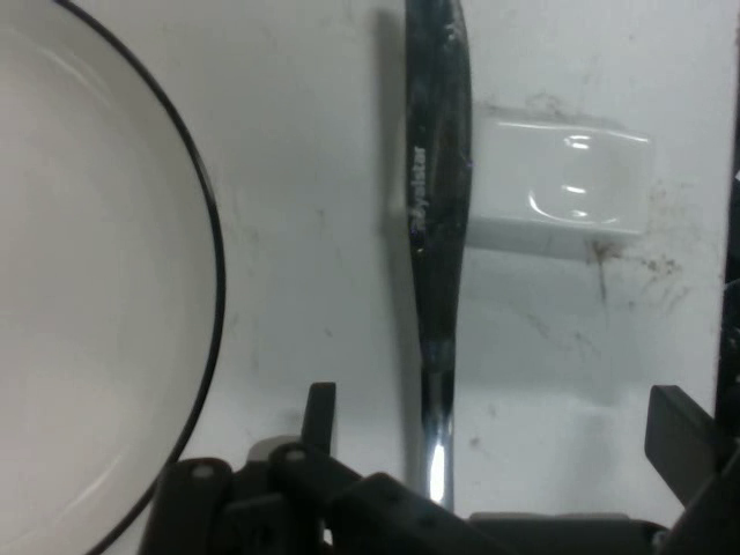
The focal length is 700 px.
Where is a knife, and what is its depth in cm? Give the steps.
Pixel: (438, 231)
Opposite edges: (411, 255), (463, 255)
Size in pixels = 463 − 411 = 52 px
True size ≈ 1.6 cm
Depth = focal length × true size ÷ size in pixels = 700 × 1.6 ÷ 52 = 21.5 cm
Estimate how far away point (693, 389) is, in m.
0.226
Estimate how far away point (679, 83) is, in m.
0.229
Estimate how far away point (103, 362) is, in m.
0.218
